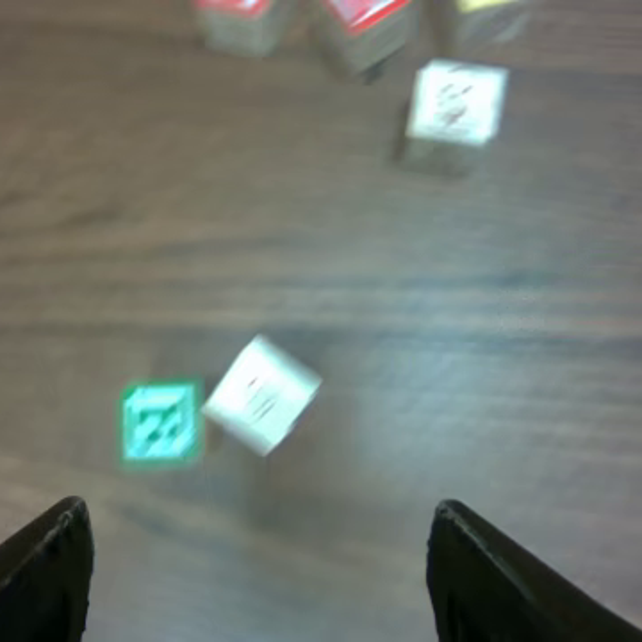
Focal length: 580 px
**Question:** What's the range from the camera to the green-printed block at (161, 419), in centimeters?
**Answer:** Roughly 21.7 centimeters

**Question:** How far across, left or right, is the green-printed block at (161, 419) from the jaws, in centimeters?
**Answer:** Left by 3.6 centimeters

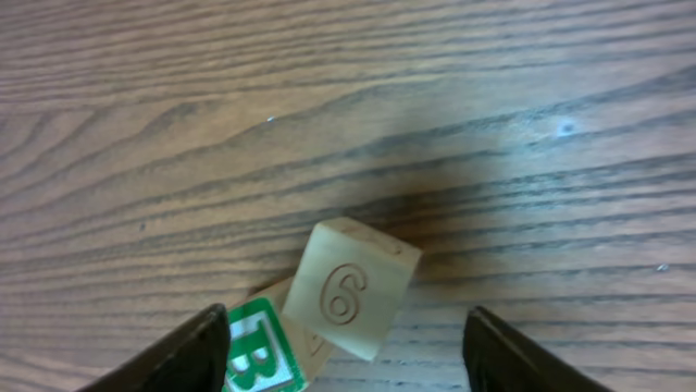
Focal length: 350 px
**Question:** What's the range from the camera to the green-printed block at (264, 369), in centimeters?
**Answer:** Roughly 10.4 centimeters

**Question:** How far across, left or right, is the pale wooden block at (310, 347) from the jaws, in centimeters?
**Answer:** Left by 1.1 centimeters

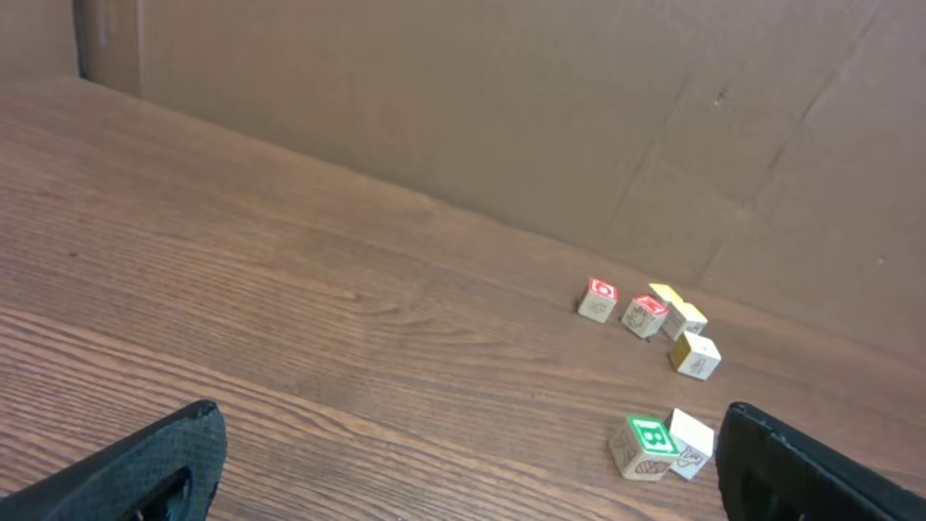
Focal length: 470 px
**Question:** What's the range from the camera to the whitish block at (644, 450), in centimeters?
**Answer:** Roughly 30.6 centimeters

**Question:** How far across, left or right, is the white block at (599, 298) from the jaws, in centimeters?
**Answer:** Right by 13.5 centimeters

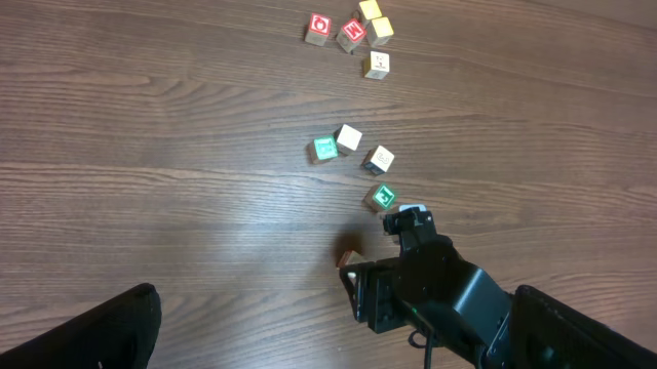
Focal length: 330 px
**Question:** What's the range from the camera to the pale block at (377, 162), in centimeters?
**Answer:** Roughly 48.3 centimeters

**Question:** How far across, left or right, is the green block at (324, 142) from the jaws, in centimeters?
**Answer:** Left by 0.7 centimeters

